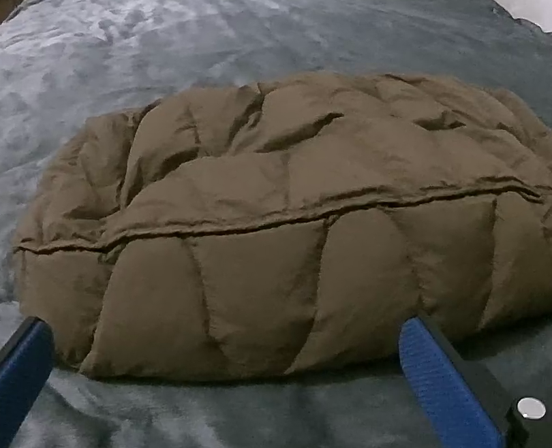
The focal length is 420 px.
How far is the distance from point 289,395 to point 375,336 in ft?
0.20

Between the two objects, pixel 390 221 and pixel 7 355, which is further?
pixel 390 221

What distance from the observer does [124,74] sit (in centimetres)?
65.0

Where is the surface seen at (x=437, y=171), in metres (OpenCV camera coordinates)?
(0.109, -0.034, 0.269)

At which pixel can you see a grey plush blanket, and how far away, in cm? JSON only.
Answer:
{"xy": [225, 41], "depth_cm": 82.6}

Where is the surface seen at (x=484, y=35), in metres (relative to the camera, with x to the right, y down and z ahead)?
(0.589, -0.504, 0.981)

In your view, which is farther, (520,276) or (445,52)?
(445,52)

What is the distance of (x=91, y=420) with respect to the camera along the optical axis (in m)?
0.21

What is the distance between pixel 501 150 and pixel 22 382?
353 millimetres

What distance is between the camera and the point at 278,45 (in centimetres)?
81.0

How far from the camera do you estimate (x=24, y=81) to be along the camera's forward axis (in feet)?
2.00

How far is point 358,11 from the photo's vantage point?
3.536ft

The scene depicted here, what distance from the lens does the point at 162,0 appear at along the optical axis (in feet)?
3.82

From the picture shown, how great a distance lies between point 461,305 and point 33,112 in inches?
22.89

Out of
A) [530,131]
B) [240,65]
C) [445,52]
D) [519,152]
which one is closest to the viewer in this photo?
[519,152]

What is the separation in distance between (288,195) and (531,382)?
22.0 centimetres

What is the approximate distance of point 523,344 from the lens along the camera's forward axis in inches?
10.62

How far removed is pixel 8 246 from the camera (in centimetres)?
31.5
